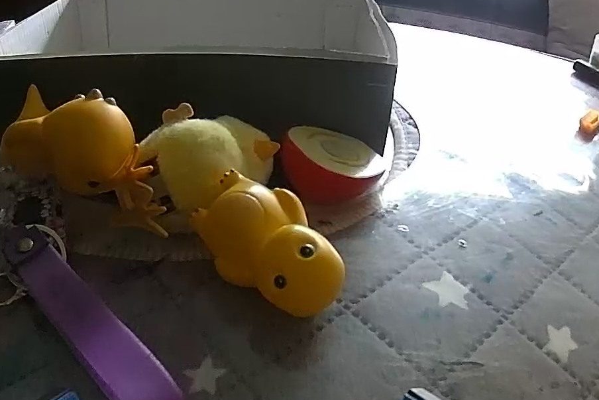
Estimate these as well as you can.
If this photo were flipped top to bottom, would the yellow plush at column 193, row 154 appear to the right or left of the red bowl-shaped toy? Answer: Left.
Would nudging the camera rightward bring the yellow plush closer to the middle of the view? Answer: No.
